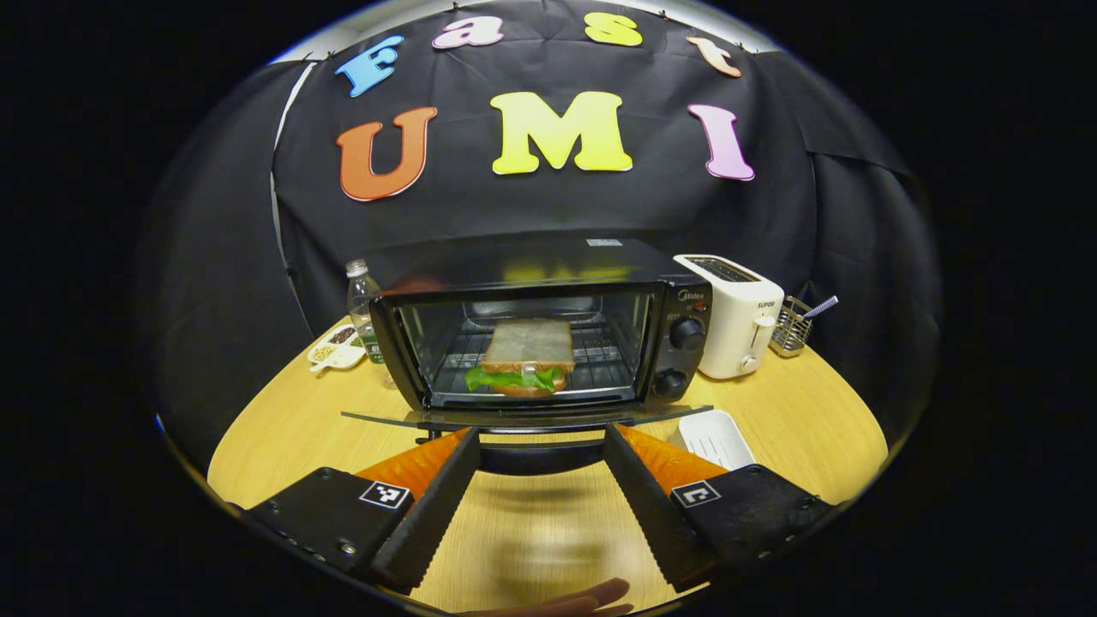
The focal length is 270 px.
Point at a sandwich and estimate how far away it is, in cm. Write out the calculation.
Position in the image: (527, 365)
Edges: (482, 357), (573, 357)
Size in the image = 573 − 482 = 91 px
True size ≈ 10.0 cm
Depth = focal length × true size ÷ size in the image = 270 × 10.0 ÷ 91 = 29.7 cm
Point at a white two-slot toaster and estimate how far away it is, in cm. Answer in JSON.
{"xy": [748, 296], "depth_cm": 26.9}
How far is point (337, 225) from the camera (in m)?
0.582
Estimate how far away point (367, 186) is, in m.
0.554
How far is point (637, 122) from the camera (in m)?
0.520
